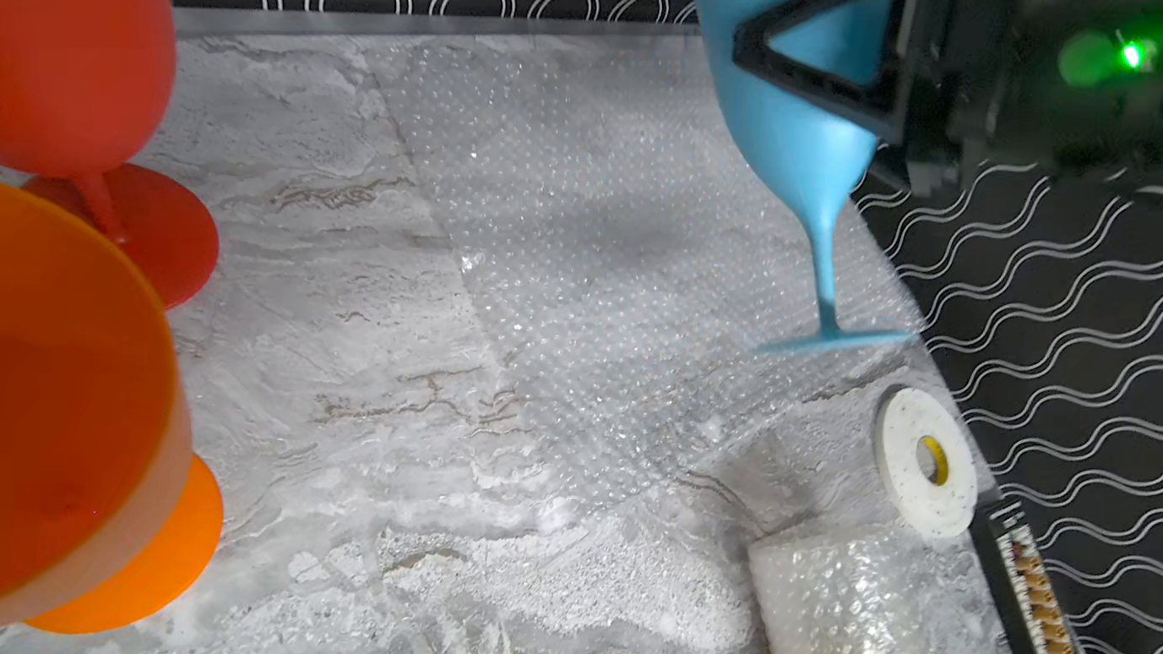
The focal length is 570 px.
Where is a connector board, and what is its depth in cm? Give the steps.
Pixel: (1032, 609)
Endpoints: (994, 603), (1051, 582)
Size in the image = √((1051 - 994)² + (603 - 582)²) = 61 px
Physical size ≈ 5.4 cm
Depth = focal length × physical size / size in the image = 570 × 5.4 / 61 = 50.5 cm
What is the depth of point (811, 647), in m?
0.317
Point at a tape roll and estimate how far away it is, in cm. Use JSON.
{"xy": [926, 463], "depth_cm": 50.3}
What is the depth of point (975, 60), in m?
0.202
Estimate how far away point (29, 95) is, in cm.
15.1
